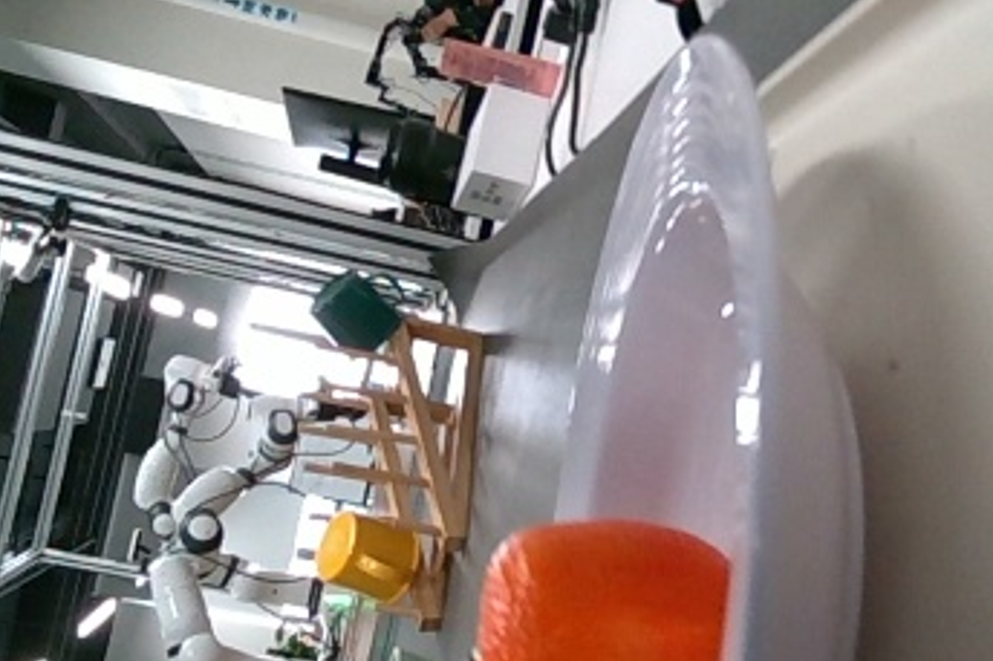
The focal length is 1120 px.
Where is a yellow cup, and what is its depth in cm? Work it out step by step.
Location: (370, 555)
Endpoints: (324, 539), (416, 574)
Size in pixels = sqrt((416 - 324)^2 + (574 - 539)^2) = 98 px
Physical size ≈ 8.7 cm
Depth = focal length * physical size / size in pixels = 1120 * 8.7 / 98 = 99.4 cm
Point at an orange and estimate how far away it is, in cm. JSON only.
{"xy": [601, 627], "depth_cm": 21.2}
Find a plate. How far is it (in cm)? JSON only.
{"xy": [708, 425], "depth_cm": 31.2}
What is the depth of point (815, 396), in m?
0.18
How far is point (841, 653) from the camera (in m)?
0.19
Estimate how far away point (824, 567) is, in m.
0.18
